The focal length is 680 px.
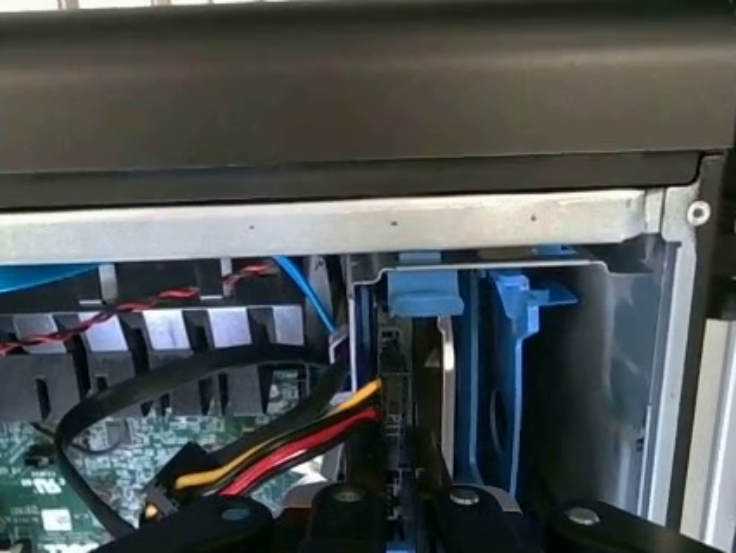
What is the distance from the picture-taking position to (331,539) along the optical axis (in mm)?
93

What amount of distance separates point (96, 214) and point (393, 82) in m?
0.06

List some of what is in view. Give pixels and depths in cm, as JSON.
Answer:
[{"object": "case wall", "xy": [253, 85], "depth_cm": 12.7}, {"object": "blue carrier", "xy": [504, 389], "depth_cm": 20.1}]

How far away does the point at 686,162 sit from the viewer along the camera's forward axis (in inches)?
5.36

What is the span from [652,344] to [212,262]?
0.394 ft

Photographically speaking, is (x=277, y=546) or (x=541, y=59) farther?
(x=541, y=59)

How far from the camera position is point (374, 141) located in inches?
5.12

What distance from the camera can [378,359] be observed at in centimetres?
16.9

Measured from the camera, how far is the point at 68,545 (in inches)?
13.14

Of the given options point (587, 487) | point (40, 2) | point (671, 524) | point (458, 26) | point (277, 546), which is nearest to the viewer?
point (277, 546)

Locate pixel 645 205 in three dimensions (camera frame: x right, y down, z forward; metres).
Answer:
(0.056, -0.014, 0.139)

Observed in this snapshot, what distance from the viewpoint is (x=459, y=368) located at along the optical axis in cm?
20.9

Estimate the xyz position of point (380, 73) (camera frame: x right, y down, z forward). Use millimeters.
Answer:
(2, -38, 128)

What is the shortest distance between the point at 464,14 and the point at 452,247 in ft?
0.15

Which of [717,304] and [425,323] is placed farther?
[717,304]

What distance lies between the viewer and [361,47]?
0.13 metres

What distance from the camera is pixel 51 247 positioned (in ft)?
0.44

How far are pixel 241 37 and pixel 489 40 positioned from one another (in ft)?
0.15
